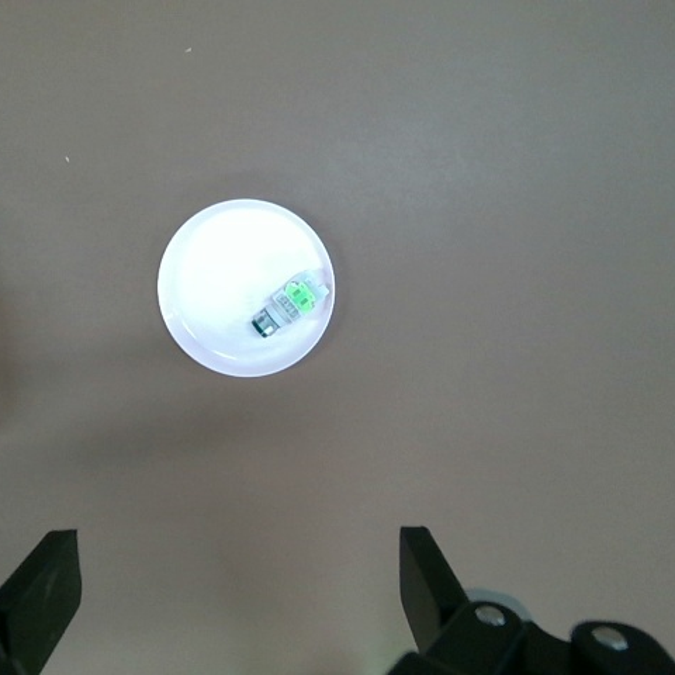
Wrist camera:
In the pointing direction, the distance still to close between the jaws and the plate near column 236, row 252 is 42.4 centimeters.
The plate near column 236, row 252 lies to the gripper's left.
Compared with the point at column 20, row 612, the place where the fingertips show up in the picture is higher.
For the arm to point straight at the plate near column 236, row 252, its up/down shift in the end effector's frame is 10.3 centimeters up.
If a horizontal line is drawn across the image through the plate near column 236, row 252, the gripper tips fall below it.
